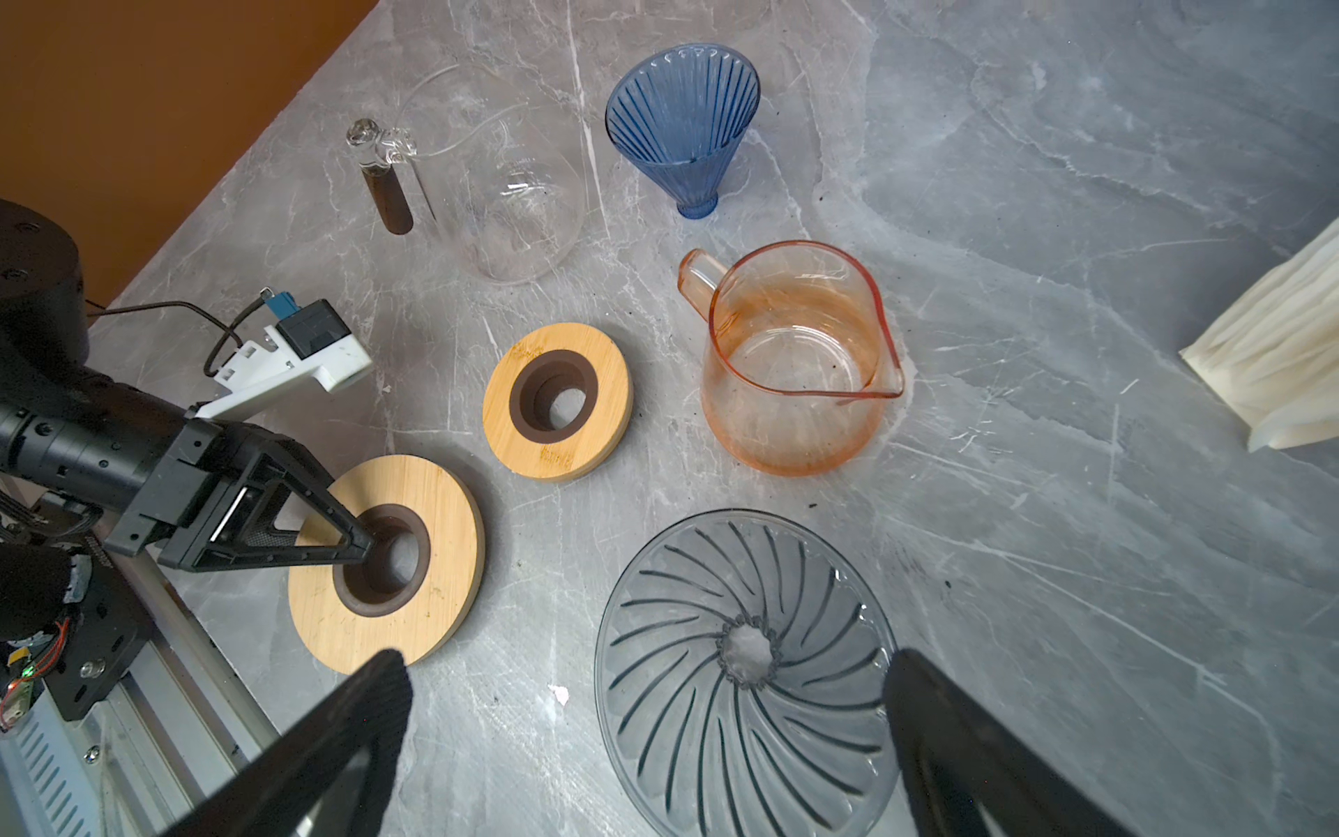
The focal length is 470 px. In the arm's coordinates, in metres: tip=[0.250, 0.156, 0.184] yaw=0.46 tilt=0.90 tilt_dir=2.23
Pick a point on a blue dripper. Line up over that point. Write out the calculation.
Blue dripper: pixel (681, 109)
Going straight down, the gripper lands at: (725, 641)
Gap right in the image ≈ -0.005 m
Gap up in the image ≈ 0.313 m
Image right, in the arm's axes = (cos(yaw), sin(yaw)) = (cos(0.46), sin(0.46)) = (0.896, 0.444)
Image up, in the arm's axes = (-sin(yaw), cos(yaw)) = (-0.444, 0.896)
Move = gap right · image right + gap up · image up = -0.005 · (0.896, 0.444) + 0.313 · (-0.444, 0.896) = (-0.143, 0.278) m
Goal = tip + move = (0.250, 0.156) + (-0.143, 0.278) = (0.107, 0.434) m
Distance to move = √((-0.143)² + 0.278²) = 0.313 m
Already lined up (within 0.02 m)? 0.313 ≥ 0.02, so no
